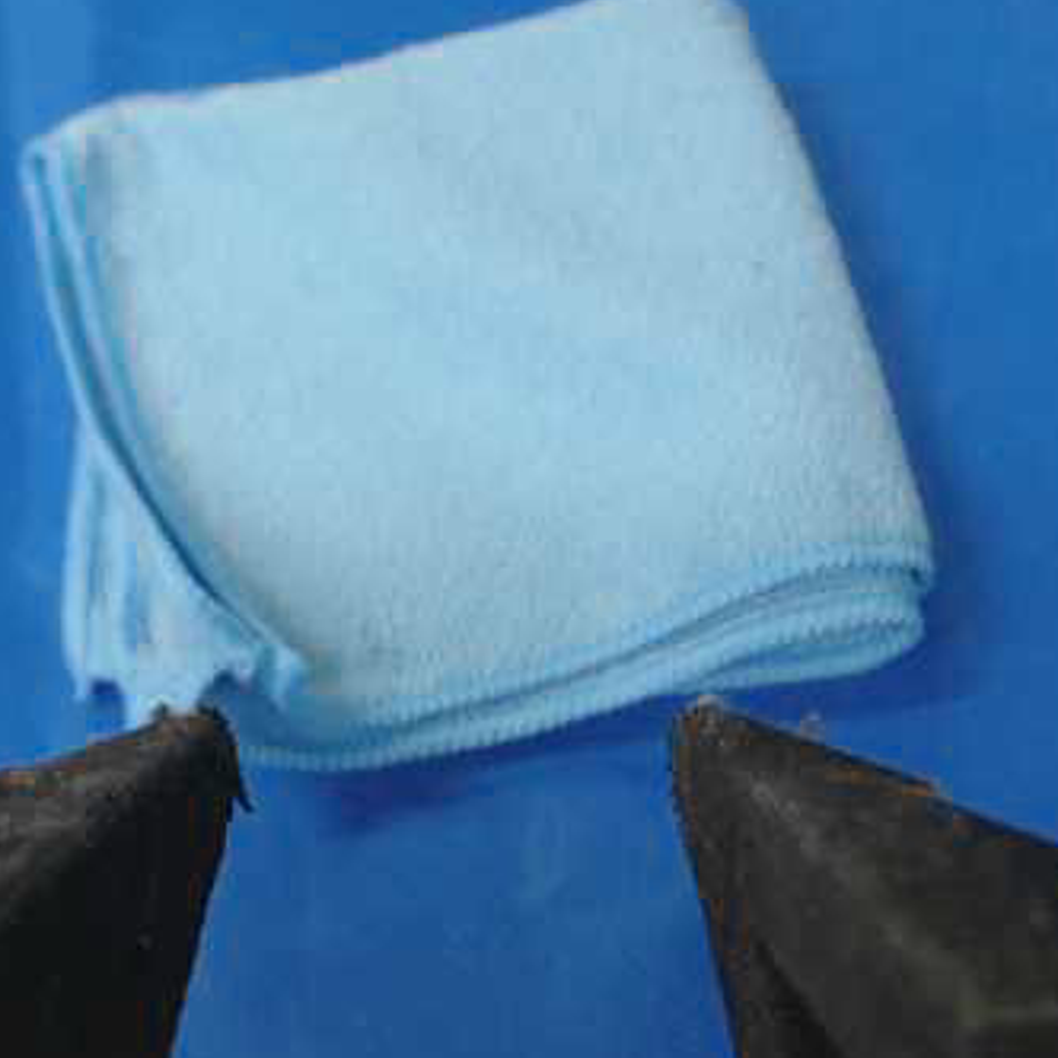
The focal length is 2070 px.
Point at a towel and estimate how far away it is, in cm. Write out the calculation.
Pixel: (479, 358)
Edges: (70, 485), (854, 297)
Size in pixels = √((854 - 70)² + (485 - 297)²) = 806 px
Actual size ≈ 14.7 cm
Depth = focal length · actual size / size in pixels = 2070 · 14.7 / 806 = 37.8 cm
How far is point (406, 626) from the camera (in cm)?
35.2
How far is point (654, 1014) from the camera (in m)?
0.325
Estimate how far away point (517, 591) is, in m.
0.354
